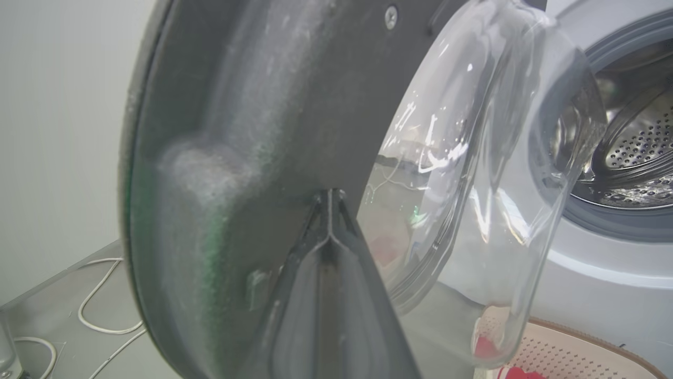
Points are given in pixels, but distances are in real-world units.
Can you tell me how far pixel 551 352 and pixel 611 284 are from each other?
16.7cm

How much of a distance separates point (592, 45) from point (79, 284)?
138.5 centimetres

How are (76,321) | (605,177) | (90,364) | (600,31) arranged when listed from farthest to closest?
(76,321), (90,364), (605,177), (600,31)

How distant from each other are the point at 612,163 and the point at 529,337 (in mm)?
348

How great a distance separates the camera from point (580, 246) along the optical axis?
17.66 inches

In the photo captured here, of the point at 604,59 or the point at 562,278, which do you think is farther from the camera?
the point at 562,278

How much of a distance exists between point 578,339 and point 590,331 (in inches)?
3.80

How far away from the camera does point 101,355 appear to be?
63.7 cm

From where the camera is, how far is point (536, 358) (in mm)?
486

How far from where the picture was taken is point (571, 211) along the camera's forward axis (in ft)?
1.431

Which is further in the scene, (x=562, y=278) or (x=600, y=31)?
(x=562, y=278)

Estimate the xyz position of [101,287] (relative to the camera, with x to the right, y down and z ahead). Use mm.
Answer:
(-755, 337, 805)

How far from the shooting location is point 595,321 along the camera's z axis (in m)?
0.476

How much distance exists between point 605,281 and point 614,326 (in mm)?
115

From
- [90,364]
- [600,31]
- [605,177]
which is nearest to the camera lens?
[600,31]

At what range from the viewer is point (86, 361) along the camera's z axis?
24.63 inches

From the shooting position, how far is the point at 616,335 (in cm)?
46.4

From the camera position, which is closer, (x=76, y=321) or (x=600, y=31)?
(x=600, y=31)

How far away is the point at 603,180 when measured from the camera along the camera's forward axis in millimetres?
418

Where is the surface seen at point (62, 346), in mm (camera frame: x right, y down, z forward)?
(-740, 443, 650)

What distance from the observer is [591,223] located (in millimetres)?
426

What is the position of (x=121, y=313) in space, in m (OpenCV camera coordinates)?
(-0.626, 0.384, 0.733)

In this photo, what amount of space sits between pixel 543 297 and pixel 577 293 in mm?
58
